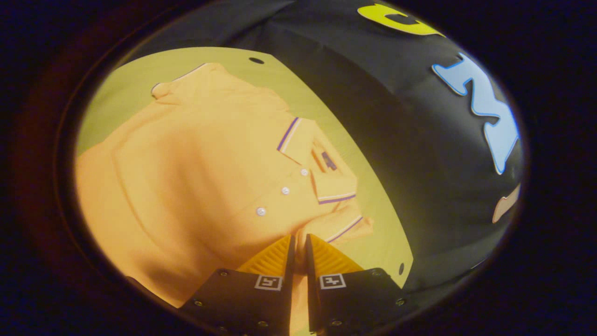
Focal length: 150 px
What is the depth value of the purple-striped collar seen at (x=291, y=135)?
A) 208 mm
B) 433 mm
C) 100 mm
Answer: A
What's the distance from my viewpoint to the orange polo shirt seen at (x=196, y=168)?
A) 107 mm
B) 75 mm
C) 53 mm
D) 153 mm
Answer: A
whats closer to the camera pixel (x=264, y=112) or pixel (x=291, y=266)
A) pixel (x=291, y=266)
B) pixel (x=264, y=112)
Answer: A
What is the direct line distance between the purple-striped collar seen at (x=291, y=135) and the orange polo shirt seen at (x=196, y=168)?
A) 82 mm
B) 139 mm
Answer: B
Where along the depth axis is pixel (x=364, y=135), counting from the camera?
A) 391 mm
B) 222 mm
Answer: A
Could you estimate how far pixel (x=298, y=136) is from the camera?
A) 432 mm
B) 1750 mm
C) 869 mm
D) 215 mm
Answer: D
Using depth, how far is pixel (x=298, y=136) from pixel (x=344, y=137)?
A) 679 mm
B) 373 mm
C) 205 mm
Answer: C
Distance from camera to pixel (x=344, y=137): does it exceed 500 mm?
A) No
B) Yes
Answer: A
